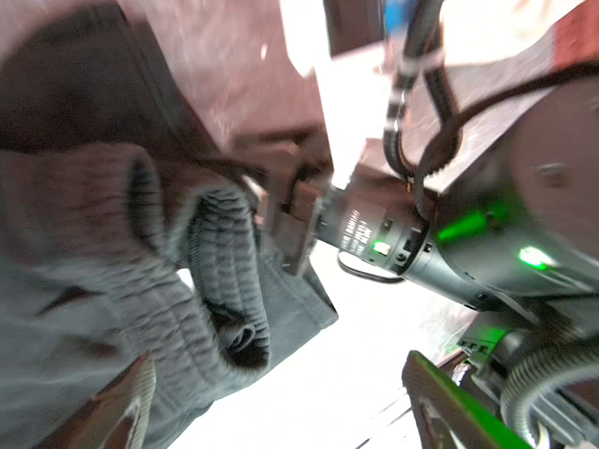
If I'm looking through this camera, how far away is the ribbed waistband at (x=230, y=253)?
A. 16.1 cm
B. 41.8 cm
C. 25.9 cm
A
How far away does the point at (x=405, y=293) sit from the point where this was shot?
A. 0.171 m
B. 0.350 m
B
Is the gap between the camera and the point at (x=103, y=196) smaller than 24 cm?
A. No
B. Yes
B
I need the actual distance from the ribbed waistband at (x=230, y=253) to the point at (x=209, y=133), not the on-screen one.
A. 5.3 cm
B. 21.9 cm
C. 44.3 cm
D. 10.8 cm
D
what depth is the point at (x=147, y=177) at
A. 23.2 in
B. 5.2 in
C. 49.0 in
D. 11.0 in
B
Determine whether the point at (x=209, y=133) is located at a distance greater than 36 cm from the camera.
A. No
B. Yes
A
